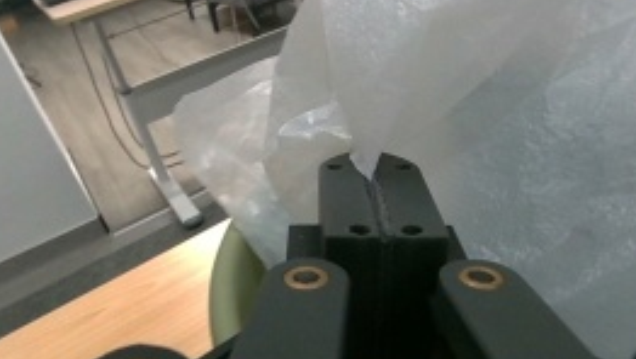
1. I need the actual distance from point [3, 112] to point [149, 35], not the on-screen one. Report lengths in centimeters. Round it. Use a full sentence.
The segment joining point [3, 112] and point [149, 35] has a length of 283 cm.
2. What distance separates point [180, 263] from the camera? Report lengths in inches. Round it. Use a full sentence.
In this image, the depth of point [180, 263] is roughly 21 in.
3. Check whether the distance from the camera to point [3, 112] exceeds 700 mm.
yes
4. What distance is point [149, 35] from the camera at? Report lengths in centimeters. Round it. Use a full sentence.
Point [149, 35] lies at roughly 419 cm from the camera.
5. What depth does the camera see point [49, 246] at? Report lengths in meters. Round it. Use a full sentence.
The estimated depth of point [49, 246] from the camera is 1.73 m.
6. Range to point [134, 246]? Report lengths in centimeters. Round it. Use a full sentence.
Looking through the camera, point [134, 246] is about 172 cm away.
